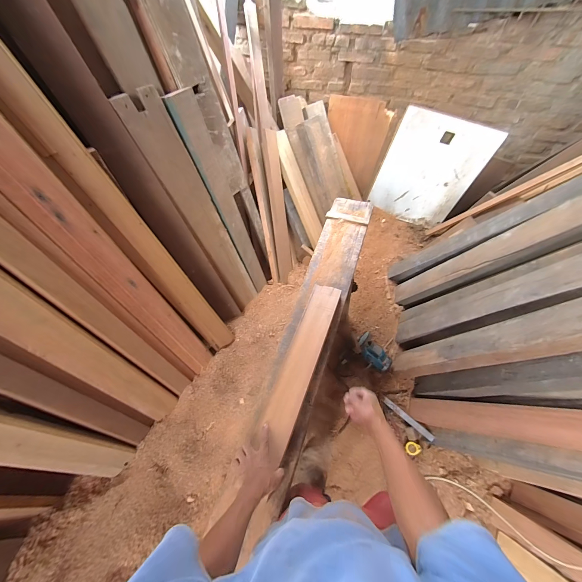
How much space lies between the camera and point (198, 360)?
1089 mm

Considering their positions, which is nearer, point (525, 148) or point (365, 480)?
point (365, 480)

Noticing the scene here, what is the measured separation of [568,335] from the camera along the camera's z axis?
26.56 inches

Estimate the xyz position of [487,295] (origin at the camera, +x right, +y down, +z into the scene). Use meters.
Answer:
(0.773, 0.017, 1.009)

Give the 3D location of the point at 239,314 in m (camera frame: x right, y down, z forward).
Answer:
(-0.259, 0.119, 1.281)

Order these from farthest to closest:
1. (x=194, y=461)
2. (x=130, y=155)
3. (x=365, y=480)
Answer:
1. (x=365, y=480)
2. (x=194, y=461)
3. (x=130, y=155)

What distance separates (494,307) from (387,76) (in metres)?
1.317

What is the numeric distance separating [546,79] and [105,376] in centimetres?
220.9

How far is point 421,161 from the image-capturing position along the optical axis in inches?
62.95

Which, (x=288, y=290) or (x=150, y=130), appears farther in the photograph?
(x=288, y=290)

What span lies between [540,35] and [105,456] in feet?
7.656

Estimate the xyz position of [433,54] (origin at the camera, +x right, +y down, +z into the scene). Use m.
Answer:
(0.694, -1.150, 1.245)

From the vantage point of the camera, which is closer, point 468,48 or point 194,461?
point 194,461

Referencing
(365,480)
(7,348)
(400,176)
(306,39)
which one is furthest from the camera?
(400,176)

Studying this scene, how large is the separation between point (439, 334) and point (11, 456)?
4.848ft

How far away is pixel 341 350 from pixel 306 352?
61.4cm

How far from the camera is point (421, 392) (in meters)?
1.274

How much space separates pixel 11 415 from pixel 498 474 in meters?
1.799

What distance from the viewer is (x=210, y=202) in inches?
39.18

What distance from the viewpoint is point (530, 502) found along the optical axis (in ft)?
3.528

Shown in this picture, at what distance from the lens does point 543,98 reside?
125.8 centimetres

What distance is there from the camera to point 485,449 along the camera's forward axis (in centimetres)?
100.4

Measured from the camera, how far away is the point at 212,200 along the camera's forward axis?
1.005 m
